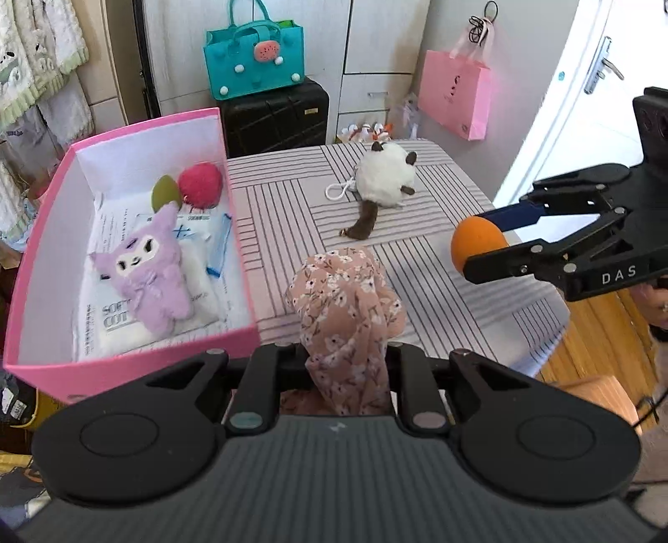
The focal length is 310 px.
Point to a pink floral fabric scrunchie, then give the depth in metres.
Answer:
(347, 309), 0.098 metres

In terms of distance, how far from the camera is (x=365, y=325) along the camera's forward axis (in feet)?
0.315

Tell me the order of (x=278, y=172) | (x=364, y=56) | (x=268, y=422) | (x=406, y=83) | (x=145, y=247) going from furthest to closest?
(x=406, y=83), (x=364, y=56), (x=278, y=172), (x=145, y=247), (x=268, y=422)

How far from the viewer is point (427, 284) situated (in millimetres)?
334

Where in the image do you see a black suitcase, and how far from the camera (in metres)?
(276, 117), 0.884 metres

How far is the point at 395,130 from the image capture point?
130.7cm

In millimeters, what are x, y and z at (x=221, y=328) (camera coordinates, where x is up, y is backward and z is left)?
(-65, -270, 106)

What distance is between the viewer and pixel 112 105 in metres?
0.851

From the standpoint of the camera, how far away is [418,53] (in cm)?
109.3

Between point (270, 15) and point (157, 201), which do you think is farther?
point (270, 15)

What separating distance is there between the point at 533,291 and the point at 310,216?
0.304 m

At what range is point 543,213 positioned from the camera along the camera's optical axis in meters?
0.188

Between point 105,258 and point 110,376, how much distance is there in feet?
0.448

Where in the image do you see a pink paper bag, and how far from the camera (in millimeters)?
(455, 98), 907 millimeters

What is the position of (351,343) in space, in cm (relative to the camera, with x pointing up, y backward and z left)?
(-2.6, -9.2, -0.5)

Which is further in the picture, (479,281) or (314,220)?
(314,220)

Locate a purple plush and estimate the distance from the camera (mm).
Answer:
(146, 272), 229 mm

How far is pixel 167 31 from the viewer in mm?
675

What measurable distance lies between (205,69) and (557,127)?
116.6cm

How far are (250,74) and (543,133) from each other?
2.976ft

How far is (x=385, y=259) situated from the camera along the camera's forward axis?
1.141 feet

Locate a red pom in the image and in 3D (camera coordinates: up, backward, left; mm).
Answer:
(201,184), at (88, -345, 163)

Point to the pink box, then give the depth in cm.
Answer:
(125,368), 15.1 cm
